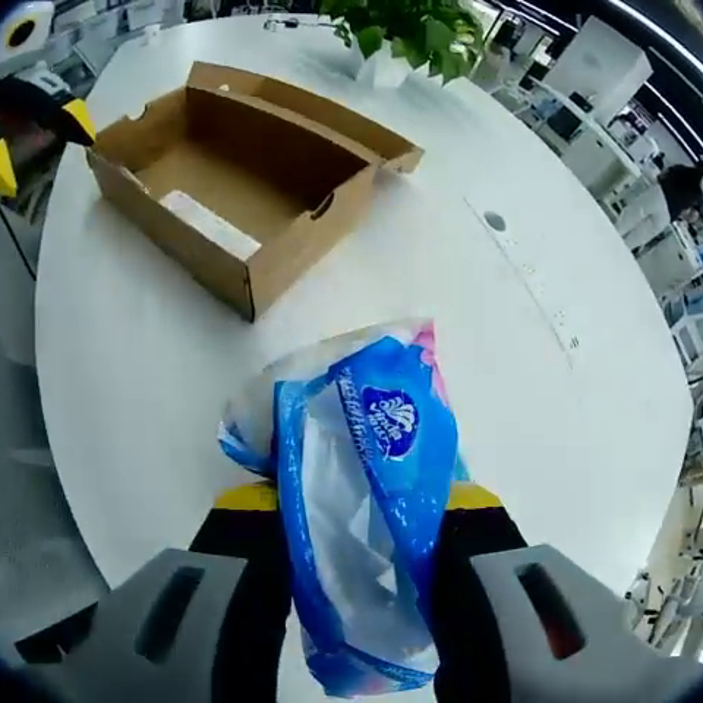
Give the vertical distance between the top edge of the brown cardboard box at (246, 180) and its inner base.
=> 8.4 cm
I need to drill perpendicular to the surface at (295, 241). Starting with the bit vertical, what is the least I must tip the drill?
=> 89 deg
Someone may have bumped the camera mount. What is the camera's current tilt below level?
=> 66 deg
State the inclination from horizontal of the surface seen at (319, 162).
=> 85 deg
